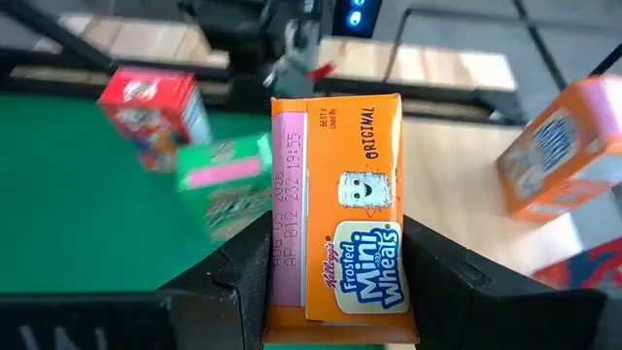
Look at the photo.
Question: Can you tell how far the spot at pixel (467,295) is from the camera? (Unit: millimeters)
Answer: 61 mm

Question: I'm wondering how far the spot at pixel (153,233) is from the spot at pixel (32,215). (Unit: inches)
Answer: 5.3 in

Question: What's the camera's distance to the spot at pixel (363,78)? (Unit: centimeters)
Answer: 45.7 cm

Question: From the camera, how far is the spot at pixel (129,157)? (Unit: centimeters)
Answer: 38.7 cm

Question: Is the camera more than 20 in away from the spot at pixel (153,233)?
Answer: nope

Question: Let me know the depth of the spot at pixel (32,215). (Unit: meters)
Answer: 0.341 m

